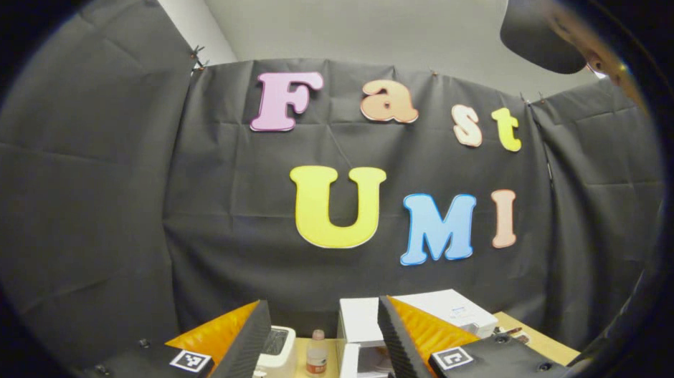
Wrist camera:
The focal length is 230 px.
the small bottle near 317,354 camera depth - 18 in
the white toaster near 277,359 depth from viewpoint - 16 in
distance camera to the surface at 342,328 - 21 in
the surface at 191,138 camera range - 30 in
nearer of the surface at 421,91 and the surface at 302,213 - The surface at 302,213
the surface at 293,162 depth value - 32 in
viewer distance to the surface at 492,138 - 38 in
